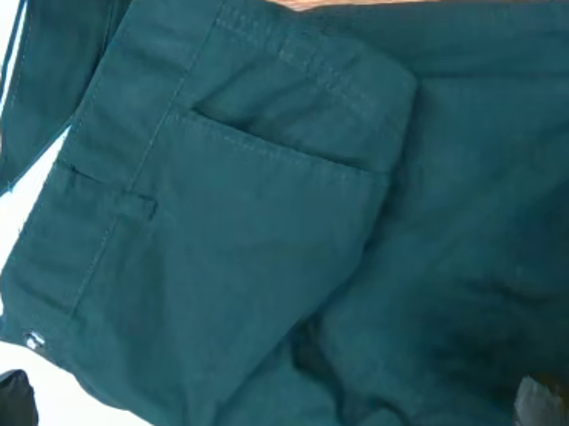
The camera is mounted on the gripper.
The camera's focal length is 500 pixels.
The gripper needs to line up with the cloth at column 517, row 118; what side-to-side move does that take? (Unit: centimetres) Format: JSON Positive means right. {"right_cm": 14.5}
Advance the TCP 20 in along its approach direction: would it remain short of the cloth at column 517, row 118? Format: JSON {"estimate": false}
